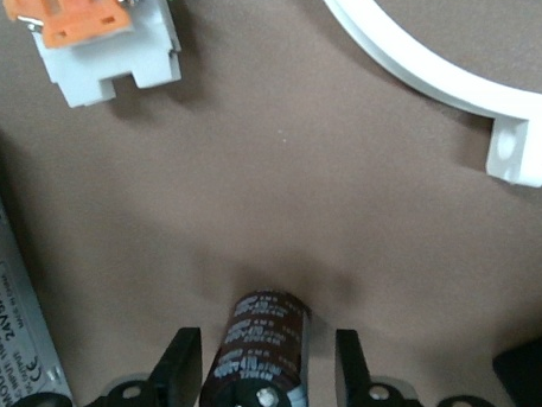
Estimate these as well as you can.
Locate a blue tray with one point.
blue tray not visible

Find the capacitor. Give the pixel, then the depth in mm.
[259, 367], 120 mm

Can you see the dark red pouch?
no

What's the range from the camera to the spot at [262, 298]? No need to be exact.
152 mm

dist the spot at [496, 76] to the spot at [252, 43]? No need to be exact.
76 mm

